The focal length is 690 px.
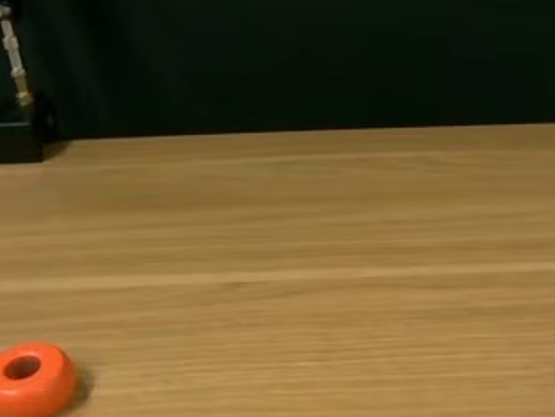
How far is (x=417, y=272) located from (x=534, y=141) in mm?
231

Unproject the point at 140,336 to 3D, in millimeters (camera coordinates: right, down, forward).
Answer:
(-74, 69, 368)

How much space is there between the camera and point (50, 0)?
67.3 cm

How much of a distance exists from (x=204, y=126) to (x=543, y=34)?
0.335m

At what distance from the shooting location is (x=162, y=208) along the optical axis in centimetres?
50.2

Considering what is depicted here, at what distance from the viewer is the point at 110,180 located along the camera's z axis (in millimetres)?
548

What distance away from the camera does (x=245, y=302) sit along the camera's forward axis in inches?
15.46

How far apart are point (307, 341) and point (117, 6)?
0.438m

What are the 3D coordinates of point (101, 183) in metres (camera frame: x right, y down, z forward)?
(-0.136, -0.018, 0.542)

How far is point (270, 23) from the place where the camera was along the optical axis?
0.670 meters

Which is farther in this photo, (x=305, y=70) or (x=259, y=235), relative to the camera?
(x=305, y=70)

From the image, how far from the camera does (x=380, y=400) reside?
316 mm

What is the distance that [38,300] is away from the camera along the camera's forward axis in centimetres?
40.3

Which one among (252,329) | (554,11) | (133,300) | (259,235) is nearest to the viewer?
(252,329)

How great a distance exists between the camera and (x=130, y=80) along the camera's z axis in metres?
0.700

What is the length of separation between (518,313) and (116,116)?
0.479m

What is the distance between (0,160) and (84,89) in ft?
0.483

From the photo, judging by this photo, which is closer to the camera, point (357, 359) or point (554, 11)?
point (357, 359)

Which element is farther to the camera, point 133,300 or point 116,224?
point 116,224

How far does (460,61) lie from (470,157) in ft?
0.511

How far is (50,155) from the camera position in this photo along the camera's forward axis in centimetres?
59.8

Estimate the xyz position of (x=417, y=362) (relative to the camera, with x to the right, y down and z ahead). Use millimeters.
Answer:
(70, 77, 338)

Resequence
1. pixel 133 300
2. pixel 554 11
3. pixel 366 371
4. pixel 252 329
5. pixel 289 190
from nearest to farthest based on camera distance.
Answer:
pixel 366 371 < pixel 252 329 < pixel 133 300 < pixel 289 190 < pixel 554 11
